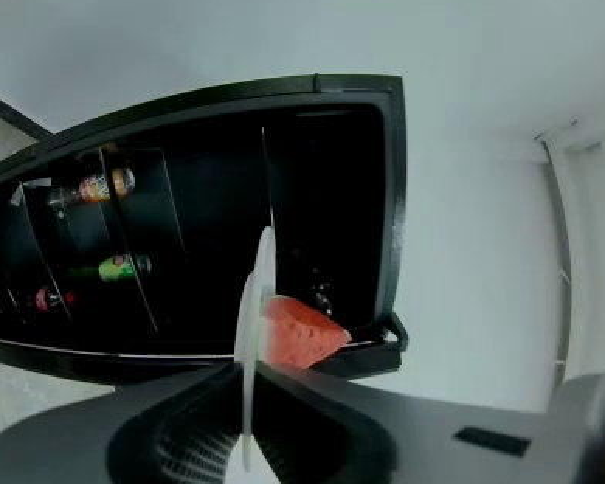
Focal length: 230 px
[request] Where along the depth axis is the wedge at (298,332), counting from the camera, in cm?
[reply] 14.4 cm
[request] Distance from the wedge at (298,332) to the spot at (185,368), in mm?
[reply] 266 mm
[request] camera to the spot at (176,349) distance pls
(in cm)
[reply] 31.6 cm
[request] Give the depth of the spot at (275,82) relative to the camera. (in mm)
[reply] 234 mm
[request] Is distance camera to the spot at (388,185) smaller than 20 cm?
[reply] nope
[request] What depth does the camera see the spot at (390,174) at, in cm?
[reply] 28.9 cm
